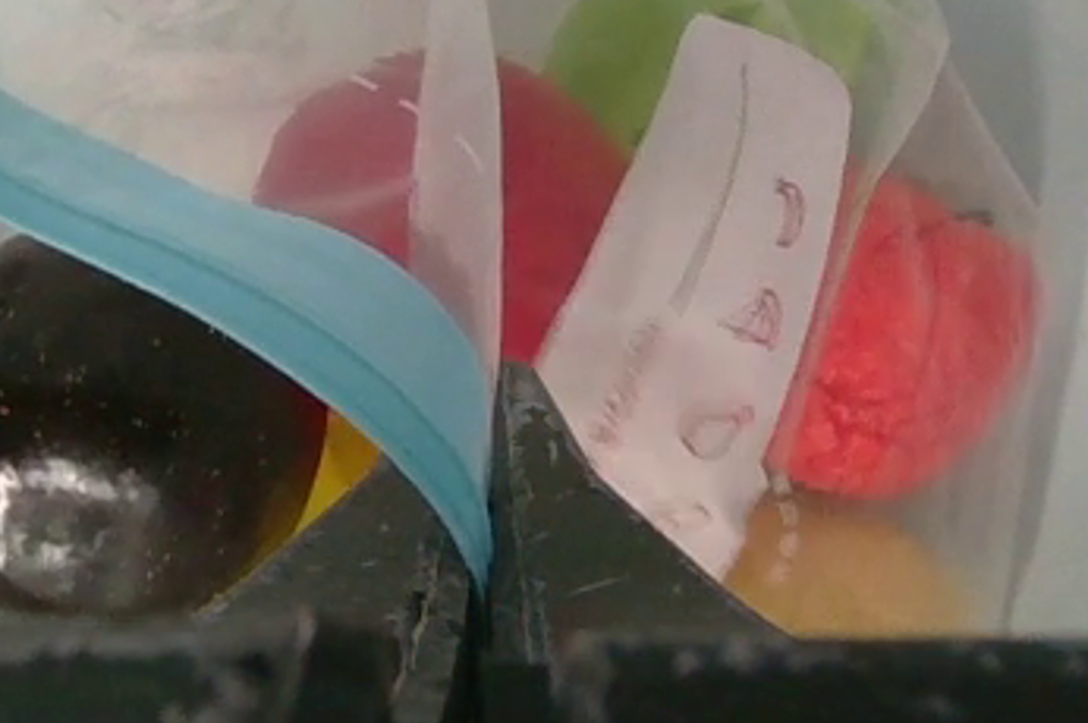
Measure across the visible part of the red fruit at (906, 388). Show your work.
Physical size ≈ 6.1 cm
Edge pixels: (865, 498), (969, 222)
Apparent size = sqrt((969 - 865)^2 + (498 - 222)^2) = 295 px
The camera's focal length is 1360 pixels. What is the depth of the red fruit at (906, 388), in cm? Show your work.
Depth = focal length * physical size / apparent size = 1360 * 6.1 / 295 = 28.1 cm
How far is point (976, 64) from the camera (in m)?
0.298
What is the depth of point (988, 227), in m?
0.288
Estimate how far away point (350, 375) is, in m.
0.111
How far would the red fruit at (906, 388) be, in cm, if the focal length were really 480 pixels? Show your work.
Depth = focal length * physical size / apparent size = 480 * 6.1 / 295 = 9.9 cm
